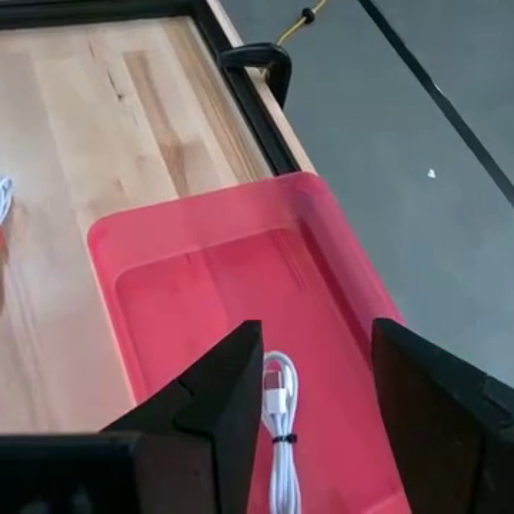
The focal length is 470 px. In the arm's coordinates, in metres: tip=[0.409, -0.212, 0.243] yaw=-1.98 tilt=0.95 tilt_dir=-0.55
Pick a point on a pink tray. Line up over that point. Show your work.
Pink tray: pixel (230, 256)
Where the gripper would land: (217, 479)
Offset right in the picture ≈ -0.003 m
Offset up in the picture ≈ 0.175 m
Picture right, in the arm's axes = (cos(yaw), sin(yaw)) = (cos(-1.98), sin(-1.98)) = (-0.398, -0.917)
Picture up, in the arm's axes = (-sin(yaw), cos(yaw)) = (0.917, -0.398)
Move = offset right × picture right + offset up × picture up = -0.003 × (-0.398, -0.917) + 0.175 × (0.917, -0.398) = (0.162, -0.067) m
Target = tip + move = (0.409, -0.212) + (0.162, -0.067) = (0.571, -0.279) m
Length of the move = √(0.162² + (-0.067)²) = 0.175 m
Lined up before moving (within 0.02 m)? 0.175 ≥ 0.02, so no
